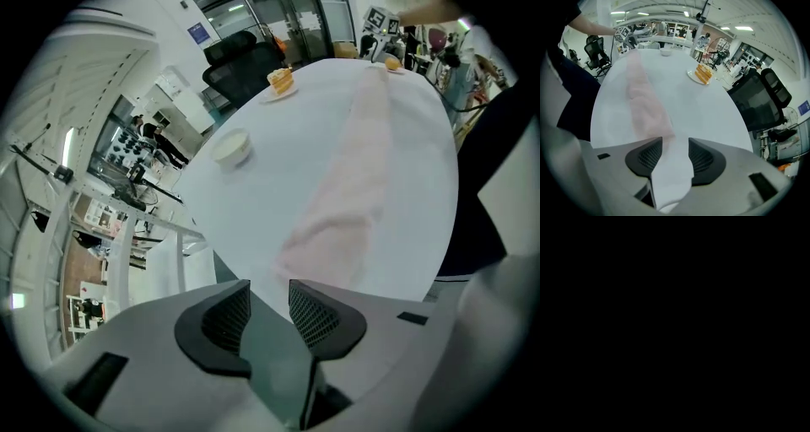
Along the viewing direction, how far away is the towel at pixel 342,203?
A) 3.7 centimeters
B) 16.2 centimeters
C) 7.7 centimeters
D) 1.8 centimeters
B)
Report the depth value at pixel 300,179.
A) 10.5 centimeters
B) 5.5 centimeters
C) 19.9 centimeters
C)
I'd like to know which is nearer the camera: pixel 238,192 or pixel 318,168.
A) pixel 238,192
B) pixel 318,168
B)
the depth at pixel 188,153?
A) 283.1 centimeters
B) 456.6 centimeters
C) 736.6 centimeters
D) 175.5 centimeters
A)
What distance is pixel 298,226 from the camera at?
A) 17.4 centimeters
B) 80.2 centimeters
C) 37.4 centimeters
A)
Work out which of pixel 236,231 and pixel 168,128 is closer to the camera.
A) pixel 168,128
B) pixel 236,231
B)
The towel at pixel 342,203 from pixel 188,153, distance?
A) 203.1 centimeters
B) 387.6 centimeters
B)
